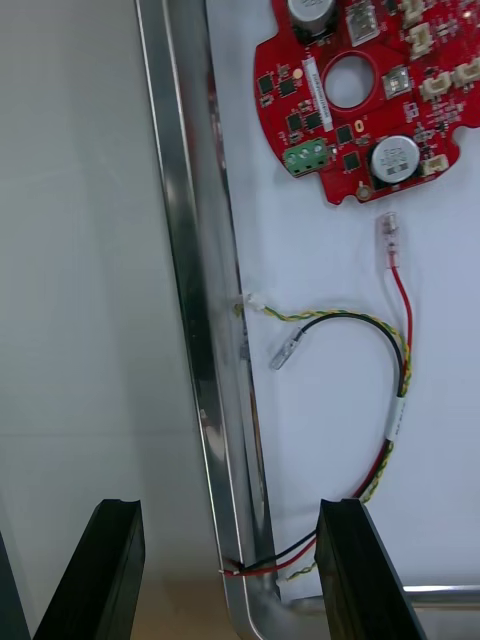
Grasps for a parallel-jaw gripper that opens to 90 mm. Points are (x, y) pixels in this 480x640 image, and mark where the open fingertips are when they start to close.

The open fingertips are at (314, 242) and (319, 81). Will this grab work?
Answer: No

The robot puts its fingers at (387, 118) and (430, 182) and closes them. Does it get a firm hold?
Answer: Yes

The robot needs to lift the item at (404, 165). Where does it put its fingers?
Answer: [[359, 124], [428, 197]]

